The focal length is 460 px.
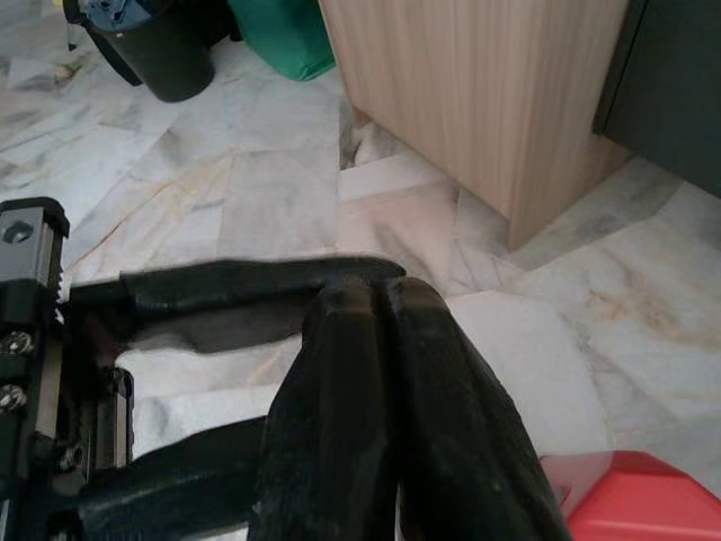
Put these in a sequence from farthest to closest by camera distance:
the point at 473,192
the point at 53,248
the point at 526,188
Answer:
the point at 473,192 > the point at 526,188 > the point at 53,248

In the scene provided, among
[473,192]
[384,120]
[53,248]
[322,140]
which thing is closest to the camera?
[53,248]

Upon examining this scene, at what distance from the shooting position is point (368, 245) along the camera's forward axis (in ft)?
3.362

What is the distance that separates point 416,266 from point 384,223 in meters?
0.140

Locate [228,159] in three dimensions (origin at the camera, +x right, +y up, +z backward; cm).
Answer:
(-36.9, 29.7, -128.9)

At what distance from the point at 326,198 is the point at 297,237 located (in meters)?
0.124

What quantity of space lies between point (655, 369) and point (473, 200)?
0.485 meters

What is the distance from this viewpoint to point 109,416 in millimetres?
107

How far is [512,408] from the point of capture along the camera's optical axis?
0.066 m

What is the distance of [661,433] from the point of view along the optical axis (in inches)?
28.28

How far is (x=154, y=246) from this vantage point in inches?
46.65

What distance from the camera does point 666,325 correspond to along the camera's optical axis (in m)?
0.800

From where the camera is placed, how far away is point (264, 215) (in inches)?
45.07

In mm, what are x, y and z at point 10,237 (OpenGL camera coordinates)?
(-77, 6, -100)

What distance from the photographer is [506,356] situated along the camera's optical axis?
83.3cm

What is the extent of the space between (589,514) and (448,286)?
0.618 meters

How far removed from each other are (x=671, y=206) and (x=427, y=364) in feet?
3.497

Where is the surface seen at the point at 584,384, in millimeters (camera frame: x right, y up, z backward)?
(395, -212, -779)

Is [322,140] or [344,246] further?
[322,140]

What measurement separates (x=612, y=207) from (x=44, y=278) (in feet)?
3.419

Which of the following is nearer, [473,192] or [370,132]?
[473,192]

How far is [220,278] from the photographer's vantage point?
106 millimetres

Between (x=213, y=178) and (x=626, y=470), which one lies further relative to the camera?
(x=213, y=178)
